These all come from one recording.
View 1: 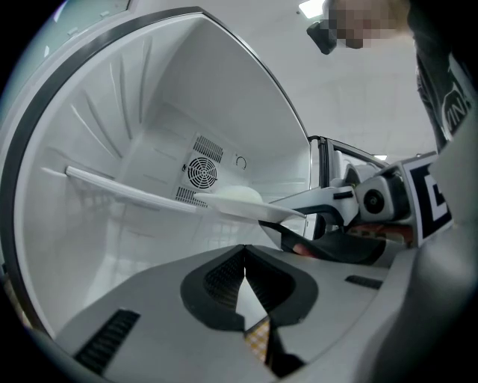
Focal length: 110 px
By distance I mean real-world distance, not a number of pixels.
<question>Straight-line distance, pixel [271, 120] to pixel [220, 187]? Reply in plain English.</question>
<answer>Around 21.8 cm.</answer>
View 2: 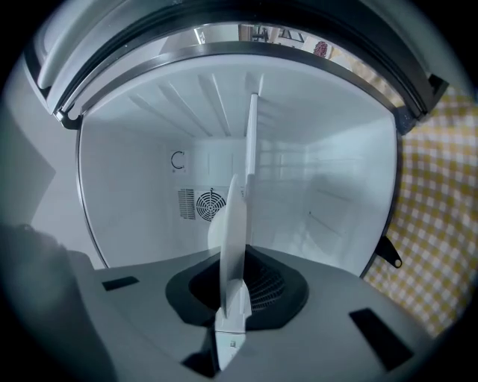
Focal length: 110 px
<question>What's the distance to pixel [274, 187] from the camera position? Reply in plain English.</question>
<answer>Estimated at 27.8 cm.</answer>
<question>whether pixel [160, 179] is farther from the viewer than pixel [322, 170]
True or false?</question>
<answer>True</answer>
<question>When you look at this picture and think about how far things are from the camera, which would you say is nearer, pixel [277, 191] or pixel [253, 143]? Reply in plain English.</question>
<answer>Looks like pixel [253, 143].</answer>
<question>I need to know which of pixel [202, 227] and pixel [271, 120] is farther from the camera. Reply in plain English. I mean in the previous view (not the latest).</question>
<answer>That's pixel [202, 227].</answer>
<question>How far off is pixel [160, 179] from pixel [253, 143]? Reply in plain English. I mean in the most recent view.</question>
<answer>I'd say 26.1 cm.</answer>
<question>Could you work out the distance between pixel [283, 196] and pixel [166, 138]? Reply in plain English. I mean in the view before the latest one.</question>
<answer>Looks like 32.2 cm.</answer>
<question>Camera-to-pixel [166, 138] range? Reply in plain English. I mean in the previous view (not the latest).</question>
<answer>Looks like 21.6 cm.</answer>
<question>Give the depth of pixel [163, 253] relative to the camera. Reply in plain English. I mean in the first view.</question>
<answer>I'd estimate 21.0 cm.</answer>
